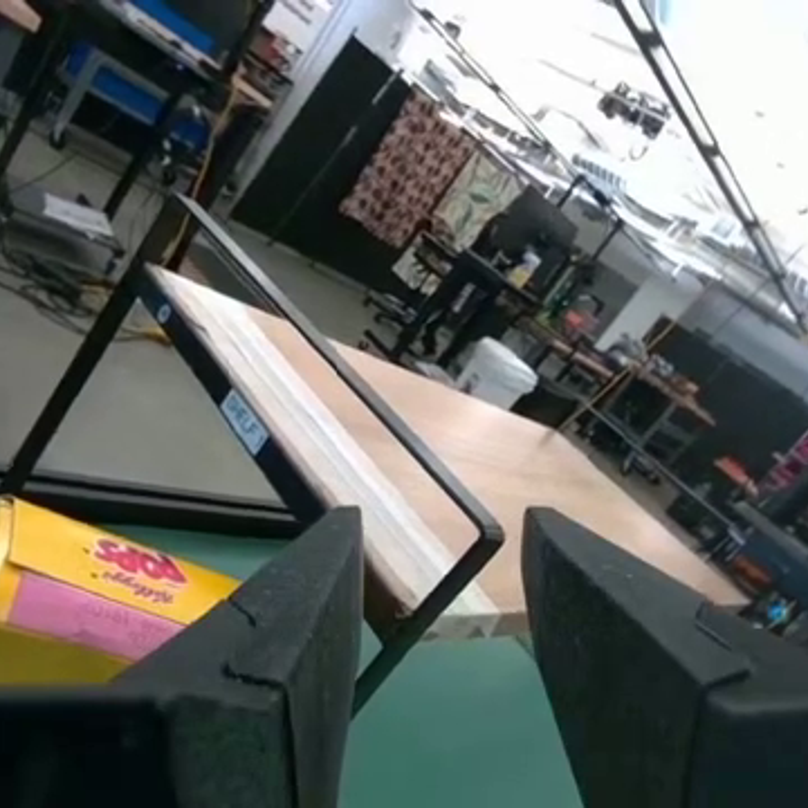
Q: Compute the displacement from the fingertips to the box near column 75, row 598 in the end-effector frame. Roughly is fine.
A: 3 in left; 2 in down; 2 in forward
